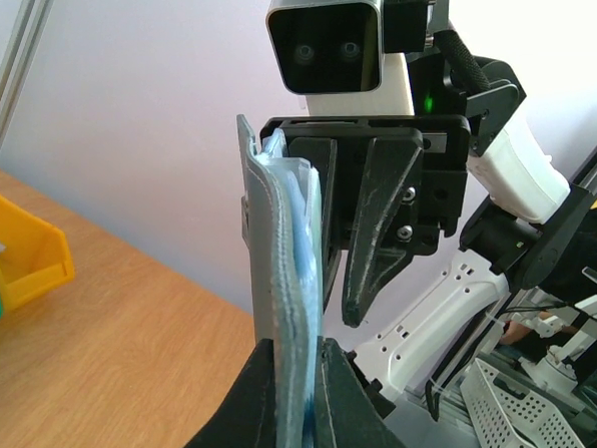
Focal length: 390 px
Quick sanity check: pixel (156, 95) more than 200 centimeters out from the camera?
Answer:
nope
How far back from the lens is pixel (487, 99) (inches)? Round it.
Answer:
approximately 10 inches
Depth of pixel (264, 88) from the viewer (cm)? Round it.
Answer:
approximately 70 centimeters
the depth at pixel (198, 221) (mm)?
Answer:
approximately 757 millimeters
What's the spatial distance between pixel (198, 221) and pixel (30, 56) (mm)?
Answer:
approximately 436 millimeters
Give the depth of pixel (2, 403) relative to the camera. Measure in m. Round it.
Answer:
approximately 0.37 meters
